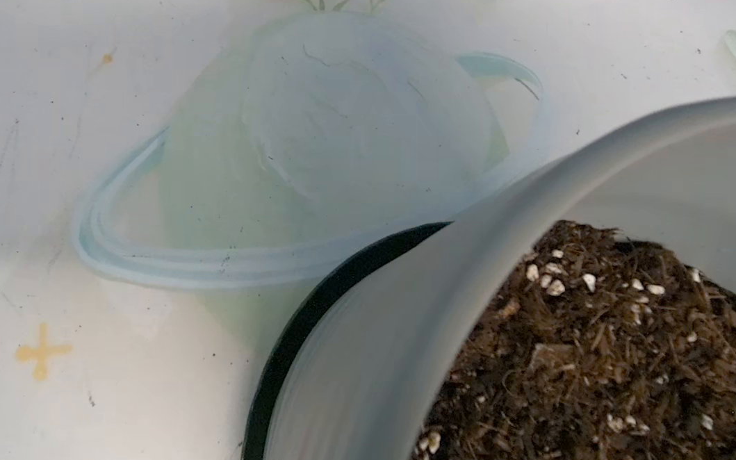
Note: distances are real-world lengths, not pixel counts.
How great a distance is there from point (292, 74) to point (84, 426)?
0.640ft

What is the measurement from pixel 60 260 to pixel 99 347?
1.72 inches

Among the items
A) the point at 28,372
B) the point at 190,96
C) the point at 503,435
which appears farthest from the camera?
the point at 190,96

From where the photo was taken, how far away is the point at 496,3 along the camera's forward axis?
304 millimetres

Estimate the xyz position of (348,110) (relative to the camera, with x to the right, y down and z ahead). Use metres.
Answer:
(-0.013, -0.064, 0.263)

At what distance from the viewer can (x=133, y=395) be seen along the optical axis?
21.1 cm

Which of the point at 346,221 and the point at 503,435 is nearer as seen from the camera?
the point at 503,435

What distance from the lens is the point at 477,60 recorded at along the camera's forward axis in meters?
0.29

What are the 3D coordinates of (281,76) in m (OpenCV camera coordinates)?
(-0.051, -0.081, 0.256)

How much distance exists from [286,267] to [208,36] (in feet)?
0.42

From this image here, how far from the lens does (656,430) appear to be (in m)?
0.16

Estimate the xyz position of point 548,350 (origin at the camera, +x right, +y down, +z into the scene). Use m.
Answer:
(0.056, 0.036, 0.161)

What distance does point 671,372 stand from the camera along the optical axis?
0.530 feet

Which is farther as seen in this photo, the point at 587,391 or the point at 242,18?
the point at 242,18

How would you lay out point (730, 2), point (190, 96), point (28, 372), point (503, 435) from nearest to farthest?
1. point (503, 435)
2. point (28, 372)
3. point (190, 96)
4. point (730, 2)

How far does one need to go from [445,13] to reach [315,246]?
0.530 ft

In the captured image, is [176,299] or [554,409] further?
[176,299]

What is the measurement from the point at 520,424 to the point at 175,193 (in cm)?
18.0

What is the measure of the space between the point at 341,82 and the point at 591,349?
0.18m

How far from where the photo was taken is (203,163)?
0.774 ft

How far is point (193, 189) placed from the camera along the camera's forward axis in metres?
0.23

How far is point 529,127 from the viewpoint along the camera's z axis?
0.29m

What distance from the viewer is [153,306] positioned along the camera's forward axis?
0.717 feet
